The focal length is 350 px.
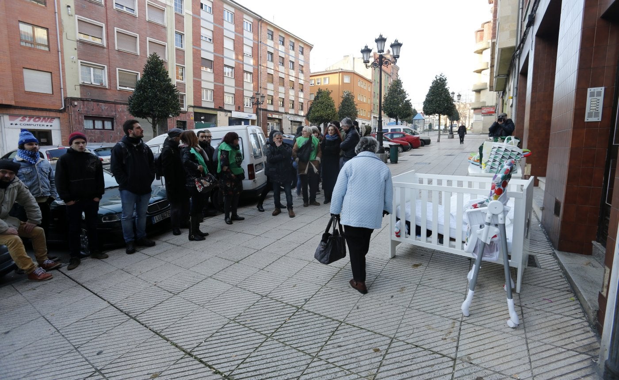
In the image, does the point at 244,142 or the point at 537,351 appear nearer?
the point at 537,351

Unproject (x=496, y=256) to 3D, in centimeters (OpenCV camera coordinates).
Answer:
(170, 61, 316)

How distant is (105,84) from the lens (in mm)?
26094

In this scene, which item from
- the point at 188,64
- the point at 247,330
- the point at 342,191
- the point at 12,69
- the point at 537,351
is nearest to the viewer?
the point at 537,351

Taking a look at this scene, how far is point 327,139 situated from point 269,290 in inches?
182

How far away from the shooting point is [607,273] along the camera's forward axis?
2.66 m

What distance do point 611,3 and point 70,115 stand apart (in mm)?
28818

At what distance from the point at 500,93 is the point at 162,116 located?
29.8 meters

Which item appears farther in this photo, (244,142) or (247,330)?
(244,142)

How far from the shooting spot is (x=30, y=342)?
2.98 m

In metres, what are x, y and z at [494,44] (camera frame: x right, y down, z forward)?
(12.64, -9.92, 23.69)

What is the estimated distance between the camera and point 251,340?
2.88m

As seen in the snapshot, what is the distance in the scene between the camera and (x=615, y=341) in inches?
82.0

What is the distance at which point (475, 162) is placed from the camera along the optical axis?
667cm

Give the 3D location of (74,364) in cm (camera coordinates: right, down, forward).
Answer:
(-180, 134, 266)

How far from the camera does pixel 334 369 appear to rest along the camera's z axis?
247cm

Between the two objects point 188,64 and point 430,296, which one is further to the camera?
point 188,64

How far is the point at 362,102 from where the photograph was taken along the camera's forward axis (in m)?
68.3

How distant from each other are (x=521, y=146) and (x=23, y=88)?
27844mm

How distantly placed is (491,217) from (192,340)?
270cm

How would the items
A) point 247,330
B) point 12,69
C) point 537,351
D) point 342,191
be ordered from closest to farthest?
point 537,351 < point 247,330 < point 342,191 < point 12,69

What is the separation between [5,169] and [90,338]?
8.55ft

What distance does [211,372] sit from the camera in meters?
2.51
